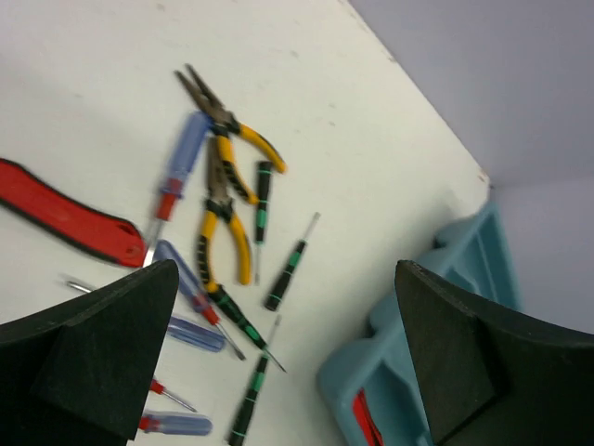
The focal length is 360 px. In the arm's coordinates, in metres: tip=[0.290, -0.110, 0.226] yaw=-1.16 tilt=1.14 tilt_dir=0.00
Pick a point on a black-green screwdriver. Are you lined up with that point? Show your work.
Black-green screwdriver: pixel (256, 378)
Spot straight below the gripper: (121, 265)
Gap right in the picture: about 0.146 m
Gap up in the picture: about -0.127 m
Picture right, in the arm's axes = (cos(yaw), sin(yaw)) = (cos(-1.16), sin(-1.16)) = (0.399, -0.917)
Picture up, in the arm's axes = (-sin(yaw), cos(yaw)) = (0.917, 0.399)
Move = gap right * picture right + gap up * picture up = 0.146 * (0.399, -0.917) + (-0.127) * (0.917, 0.399) = (-0.058, -0.185) m
Target = tip + move = (0.290, -0.110) + (-0.058, -0.185) = (0.232, -0.295) m
Length of the move = sqrt((-0.058)^2 + (-0.185)^2) = 0.194 m
Lined up (within 0.02 m)? 0.194 >= 0.02, so no
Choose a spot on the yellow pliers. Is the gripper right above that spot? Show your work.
Yellow pliers: pixel (225, 123)
Spot straight below the gripper: (121, 265)
Gap right in the picture: about 0.098 m
Gap up in the picture: about 0.155 m
Picture right, in the arm's axes = (cos(yaw), sin(yaw)) = (cos(-1.16), sin(-1.16)) = (0.399, -0.917)
Picture up, in the arm's axes = (-sin(yaw), cos(yaw)) = (0.917, 0.399)
Move = gap right * picture right + gap up * picture up = 0.098 * (0.399, -0.917) + 0.155 * (0.917, 0.399) = (0.181, -0.028) m
Target = tip + move = (0.290, -0.110) + (0.181, -0.028) = (0.471, -0.138) m
Length of the move = sqrt(0.181^2 + (-0.028)^2) = 0.183 m
Lined up (within 0.02 m)? 0.183 >= 0.02, so no
